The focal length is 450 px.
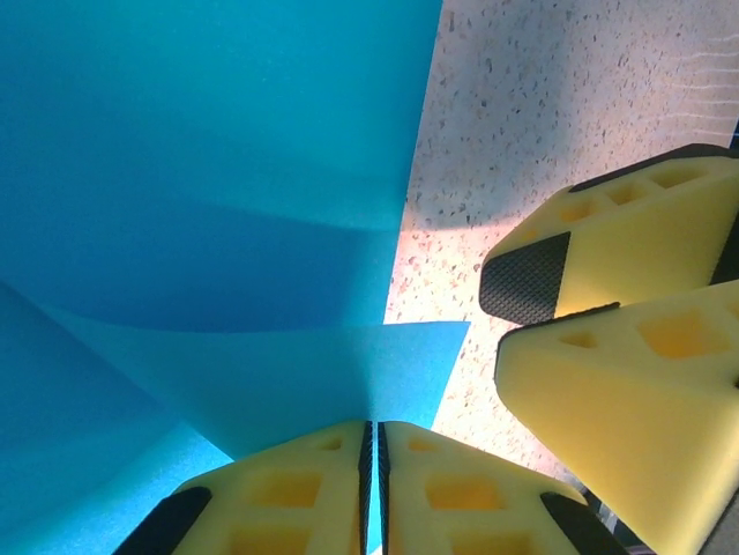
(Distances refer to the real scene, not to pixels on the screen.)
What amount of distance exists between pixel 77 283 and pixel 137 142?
0.080 feet

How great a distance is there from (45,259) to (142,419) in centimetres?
3.3

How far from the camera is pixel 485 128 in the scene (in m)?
0.140

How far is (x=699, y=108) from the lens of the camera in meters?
0.335

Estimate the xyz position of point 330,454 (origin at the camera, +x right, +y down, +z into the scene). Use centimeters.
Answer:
(-0.6, 2.9, 7.3)

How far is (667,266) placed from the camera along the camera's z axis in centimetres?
10.8

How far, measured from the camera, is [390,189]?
4.60 inches

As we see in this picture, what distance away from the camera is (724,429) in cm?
5.8

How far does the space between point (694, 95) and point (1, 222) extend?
0.395 m

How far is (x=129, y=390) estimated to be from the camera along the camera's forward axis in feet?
0.259

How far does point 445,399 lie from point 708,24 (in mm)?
306

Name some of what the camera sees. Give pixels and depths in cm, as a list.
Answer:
- sheet (230, 209): 8.6 cm

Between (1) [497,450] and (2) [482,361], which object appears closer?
(2) [482,361]

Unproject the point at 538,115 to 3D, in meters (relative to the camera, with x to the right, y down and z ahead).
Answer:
(0.061, -0.059, 0.162)

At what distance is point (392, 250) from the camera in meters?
0.123

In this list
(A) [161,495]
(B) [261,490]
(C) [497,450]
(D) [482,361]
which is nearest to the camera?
(B) [261,490]

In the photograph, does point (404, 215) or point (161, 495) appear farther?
point (404, 215)

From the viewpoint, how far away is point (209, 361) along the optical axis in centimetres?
8.6
